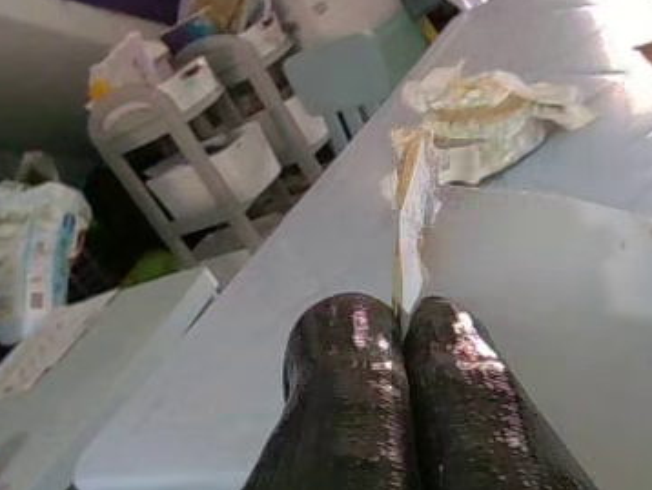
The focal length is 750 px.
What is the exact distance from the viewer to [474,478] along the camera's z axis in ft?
0.198

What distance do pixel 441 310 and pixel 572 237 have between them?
5.6 cm

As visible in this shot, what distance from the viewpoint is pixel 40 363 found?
1.408m

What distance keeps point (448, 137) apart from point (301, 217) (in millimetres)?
128

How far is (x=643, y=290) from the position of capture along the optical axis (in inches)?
4.64

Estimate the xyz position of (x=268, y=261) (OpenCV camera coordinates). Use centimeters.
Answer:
(-3.6, 1.0, 46.1)

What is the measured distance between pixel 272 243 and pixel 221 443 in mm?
202

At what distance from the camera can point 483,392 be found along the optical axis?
0.226 ft

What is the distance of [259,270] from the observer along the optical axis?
0.456 m

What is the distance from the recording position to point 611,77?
1.484 feet

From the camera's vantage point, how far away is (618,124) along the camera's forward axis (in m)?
0.391

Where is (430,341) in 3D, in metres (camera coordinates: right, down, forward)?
(0.011, 0.010, 0.079)

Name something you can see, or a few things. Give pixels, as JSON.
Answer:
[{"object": "white sheet", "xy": [623, 379]}]

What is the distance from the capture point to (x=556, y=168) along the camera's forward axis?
0.383 meters
